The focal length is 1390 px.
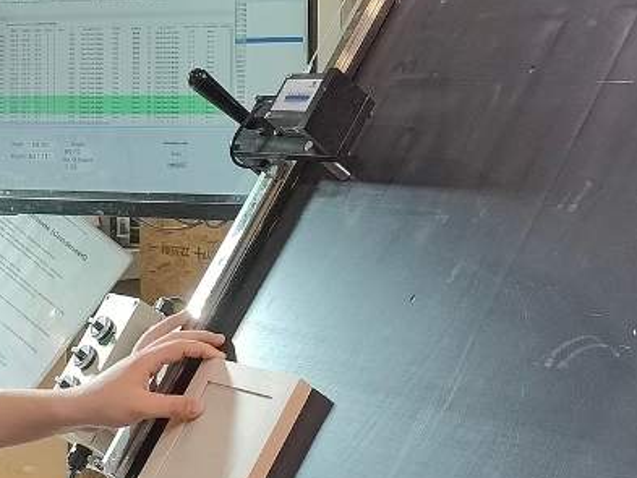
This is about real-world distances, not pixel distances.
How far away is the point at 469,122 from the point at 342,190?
0.50ft

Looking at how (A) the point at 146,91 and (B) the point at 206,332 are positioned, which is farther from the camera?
(A) the point at 146,91

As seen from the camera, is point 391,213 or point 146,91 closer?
point 391,213

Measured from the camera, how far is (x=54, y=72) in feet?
6.88

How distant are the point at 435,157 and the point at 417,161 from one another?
0.02 m

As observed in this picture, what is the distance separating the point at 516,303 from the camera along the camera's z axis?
1.11 meters

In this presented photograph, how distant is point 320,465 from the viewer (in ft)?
3.73

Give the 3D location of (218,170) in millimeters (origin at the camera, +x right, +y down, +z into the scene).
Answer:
(-145, -98, 1989)

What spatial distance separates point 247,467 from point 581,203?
1.14ft

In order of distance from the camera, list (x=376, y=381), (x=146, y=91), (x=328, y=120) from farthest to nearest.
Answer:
(x=146, y=91) > (x=328, y=120) > (x=376, y=381)

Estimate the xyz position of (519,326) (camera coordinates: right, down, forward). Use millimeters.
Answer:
(154, 68, 1091)

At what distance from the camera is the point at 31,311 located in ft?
7.03

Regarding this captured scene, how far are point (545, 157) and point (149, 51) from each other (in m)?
0.97

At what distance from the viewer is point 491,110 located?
4.16 ft

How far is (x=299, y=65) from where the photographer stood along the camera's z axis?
1.95 m

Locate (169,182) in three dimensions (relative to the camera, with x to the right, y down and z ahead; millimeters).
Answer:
(-219, -83, 2022)

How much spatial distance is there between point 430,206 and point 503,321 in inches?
7.1

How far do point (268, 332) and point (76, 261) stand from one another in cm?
91

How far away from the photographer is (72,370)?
5.66 ft

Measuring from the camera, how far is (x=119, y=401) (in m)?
1.26

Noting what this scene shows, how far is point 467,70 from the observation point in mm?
1327

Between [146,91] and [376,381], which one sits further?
[146,91]

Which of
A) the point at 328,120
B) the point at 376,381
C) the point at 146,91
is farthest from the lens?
the point at 146,91
